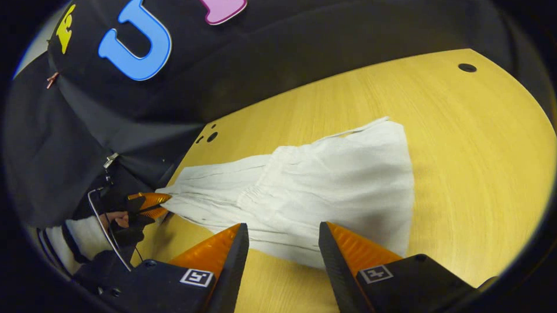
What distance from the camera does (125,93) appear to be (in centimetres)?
58.1

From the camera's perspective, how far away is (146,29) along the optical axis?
1.157ft

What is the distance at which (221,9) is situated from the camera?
33.6 cm

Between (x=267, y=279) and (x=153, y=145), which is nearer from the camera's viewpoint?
(x=267, y=279)

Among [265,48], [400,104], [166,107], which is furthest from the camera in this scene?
[166,107]

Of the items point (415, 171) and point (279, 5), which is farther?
point (279, 5)

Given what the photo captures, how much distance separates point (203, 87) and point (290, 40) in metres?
0.37

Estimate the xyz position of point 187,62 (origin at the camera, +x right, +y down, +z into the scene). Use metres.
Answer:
(-0.313, -0.359, 0.512)

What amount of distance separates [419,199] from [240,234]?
0.22 meters

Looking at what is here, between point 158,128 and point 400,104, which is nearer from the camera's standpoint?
point 400,104

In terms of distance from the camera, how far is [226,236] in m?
0.13

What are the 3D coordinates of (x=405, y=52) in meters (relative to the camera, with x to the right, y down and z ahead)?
(0.400, -0.359, 0.395)

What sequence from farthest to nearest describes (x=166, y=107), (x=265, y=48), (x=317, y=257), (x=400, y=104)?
1. (x=166, y=107)
2. (x=265, y=48)
3. (x=400, y=104)
4. (x=317, y=257)

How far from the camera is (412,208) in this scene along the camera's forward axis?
0.610 feet

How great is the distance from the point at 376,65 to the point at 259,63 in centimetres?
37.8

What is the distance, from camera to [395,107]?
0.32 metres

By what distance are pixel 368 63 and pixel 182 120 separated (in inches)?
31.10

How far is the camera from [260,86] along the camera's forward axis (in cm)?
61.8

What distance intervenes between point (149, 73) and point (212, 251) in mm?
733

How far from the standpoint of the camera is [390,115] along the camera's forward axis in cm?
31.2

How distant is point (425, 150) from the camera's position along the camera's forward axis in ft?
0.74

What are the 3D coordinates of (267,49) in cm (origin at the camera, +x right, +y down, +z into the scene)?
(-3.4, -36.2, 47.4)

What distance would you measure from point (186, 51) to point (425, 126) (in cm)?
68.9
